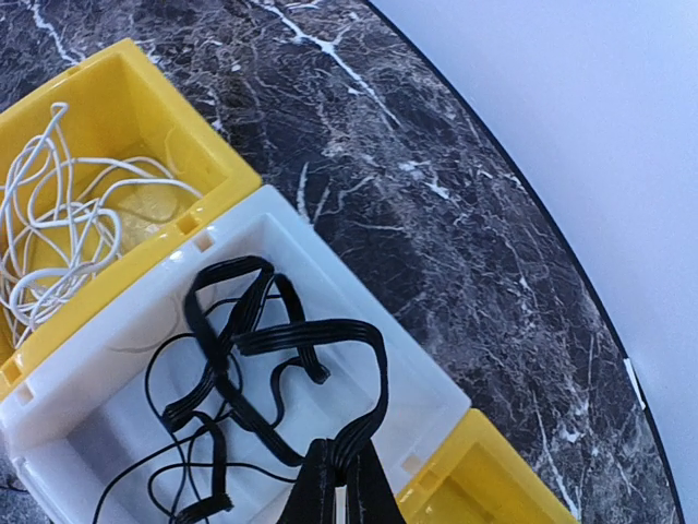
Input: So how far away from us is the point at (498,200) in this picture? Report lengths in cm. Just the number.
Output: 28.1
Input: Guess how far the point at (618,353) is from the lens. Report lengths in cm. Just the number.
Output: 26.9
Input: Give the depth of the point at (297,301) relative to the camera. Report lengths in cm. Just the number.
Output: 15.8
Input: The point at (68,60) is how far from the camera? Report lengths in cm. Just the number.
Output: 22.2
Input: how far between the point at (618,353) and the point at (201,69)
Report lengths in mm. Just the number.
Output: 430
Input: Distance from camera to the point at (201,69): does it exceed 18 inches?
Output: nope
